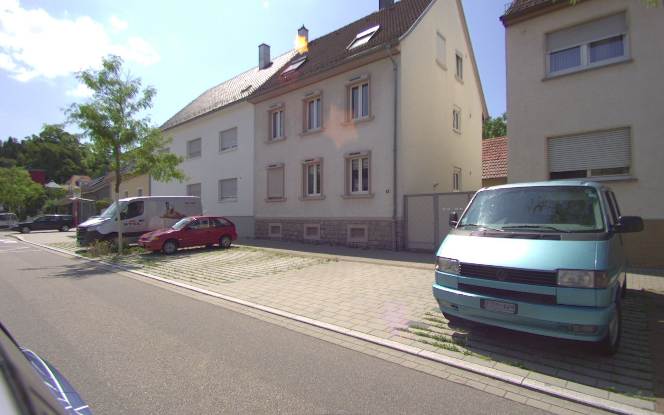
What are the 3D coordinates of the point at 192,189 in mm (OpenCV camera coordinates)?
(-9029, -1094, 23102)

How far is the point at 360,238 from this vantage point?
13732 mm

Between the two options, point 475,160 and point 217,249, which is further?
point 475,160

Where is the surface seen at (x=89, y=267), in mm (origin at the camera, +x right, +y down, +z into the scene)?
(-7312, 1839, 10611)

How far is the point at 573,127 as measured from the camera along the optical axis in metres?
9.12

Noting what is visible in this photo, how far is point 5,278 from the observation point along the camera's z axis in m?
8.50

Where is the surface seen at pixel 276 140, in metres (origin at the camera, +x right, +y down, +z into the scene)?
(-2.52, -3.24, 17.42)

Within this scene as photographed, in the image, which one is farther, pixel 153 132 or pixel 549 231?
pixel 153 132

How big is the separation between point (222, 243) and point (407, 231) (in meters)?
7.43

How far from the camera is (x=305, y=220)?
51.4 ft

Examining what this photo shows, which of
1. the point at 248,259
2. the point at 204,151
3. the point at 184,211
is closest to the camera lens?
the point at 248,259

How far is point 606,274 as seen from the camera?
3194mm

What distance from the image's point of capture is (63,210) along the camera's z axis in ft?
161

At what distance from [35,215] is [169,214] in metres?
65.6

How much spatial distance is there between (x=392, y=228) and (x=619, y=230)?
9.02 m

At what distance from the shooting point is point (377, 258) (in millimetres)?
11324

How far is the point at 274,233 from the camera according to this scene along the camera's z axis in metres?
17.3

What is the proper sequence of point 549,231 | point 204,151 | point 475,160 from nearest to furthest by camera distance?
1. point 549,231
2. point 475,160
3. point 204,151

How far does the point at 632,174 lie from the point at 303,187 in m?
11.3

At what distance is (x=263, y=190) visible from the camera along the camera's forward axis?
17771 mm

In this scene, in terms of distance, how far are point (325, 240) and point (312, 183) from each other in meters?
3.01

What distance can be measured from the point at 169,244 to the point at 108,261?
1.99 meters

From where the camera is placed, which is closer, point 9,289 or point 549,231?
point 549,231
